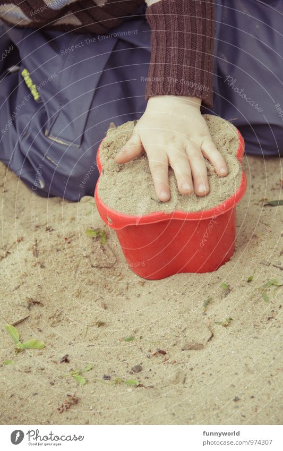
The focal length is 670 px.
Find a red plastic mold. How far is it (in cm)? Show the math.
Position in the image: (176, 235)
Edges: (120, 243), (234, 227)
Span in the image = √((234 - 120)² + (243 - 227)²) = 115 px
Actual span ≈ 12.2 cm
Depth = focal length × actual span / span in the image = 670 × 12.2 / 115 = 71.1 cm
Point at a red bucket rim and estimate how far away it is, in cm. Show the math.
Position in the image: (176, 214)
Edges: (101, 215), (245, 189)
Span in the image = √((245 - 101)² + (215 - 189)²) = 146 px
Actual span ≈ 14.7 cm
Depth = focal length × actual span / span in the image = 670 × 14.7 / 146 = 67.5 cm
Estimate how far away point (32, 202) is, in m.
0.917
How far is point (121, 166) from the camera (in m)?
0.729
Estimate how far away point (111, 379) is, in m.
0.642
